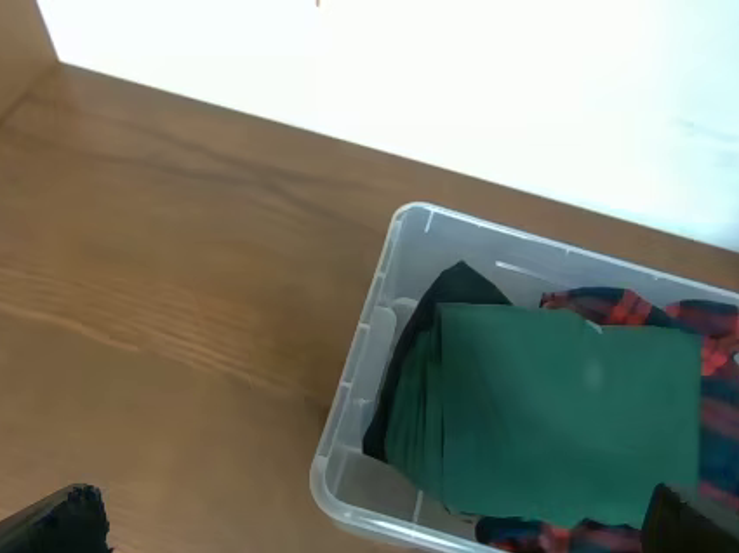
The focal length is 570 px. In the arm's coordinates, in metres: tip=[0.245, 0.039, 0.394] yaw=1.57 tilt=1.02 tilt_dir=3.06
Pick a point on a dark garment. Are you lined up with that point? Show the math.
Dark garment: at (593, 548)
Where the gripper would land, going straight down: below the image
Gap right in the image ~ 0.196 m
Gap up in the image ~ 0.047 m
Image right, in the arm's axes = (cos(yaw), sin(yaw)) = (cos(1.57), sin(1.57)) = (0.001, 1.000)
Image up, in the arm's axes = (-sin(yaw), cos(yaw)) = (-1.000, 0.001)
Move = gap right * image right + gap up * image up = 0.196 * (0.001, 1.000) + 0.047 * (-1.000, 0.001) = (-0.047, 0.196) m
Target = tip + move = (0.245, 0.039) + (-0.047, 0.196) = (0.198, 0.235) m
Distance to move = sqrt((-0.047)**2 + 0.196**2) = 0.202 m
Lined up (within 0.02 m)? 0.202 >= 0.02, so no
